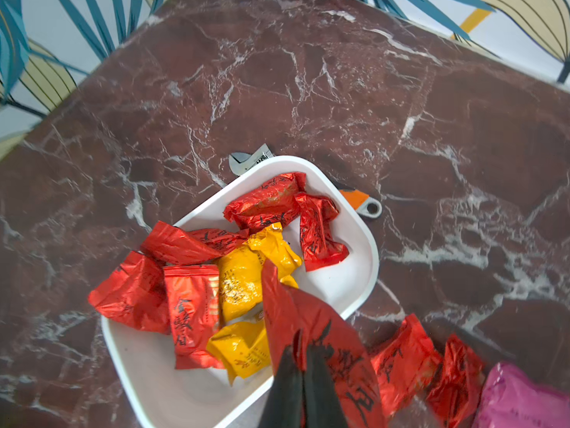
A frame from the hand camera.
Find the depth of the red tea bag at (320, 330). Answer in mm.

98mm.

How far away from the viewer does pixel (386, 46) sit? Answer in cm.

38.6cm.

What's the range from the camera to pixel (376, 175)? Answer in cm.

32.6cm.

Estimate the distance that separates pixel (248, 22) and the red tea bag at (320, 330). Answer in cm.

47.9cm.

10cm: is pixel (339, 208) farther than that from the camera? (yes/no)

Yes.

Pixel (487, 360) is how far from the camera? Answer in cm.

25.5cm.

